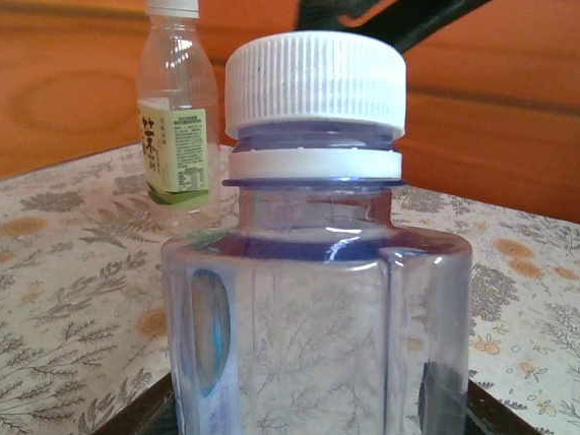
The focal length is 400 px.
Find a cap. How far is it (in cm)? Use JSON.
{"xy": [304, 75], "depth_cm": 5.4}
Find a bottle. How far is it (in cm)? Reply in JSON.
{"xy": [176, 81], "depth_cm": 32.2}
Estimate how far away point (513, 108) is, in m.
0.510
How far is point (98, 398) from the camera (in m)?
0.213
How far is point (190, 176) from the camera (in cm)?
35.1
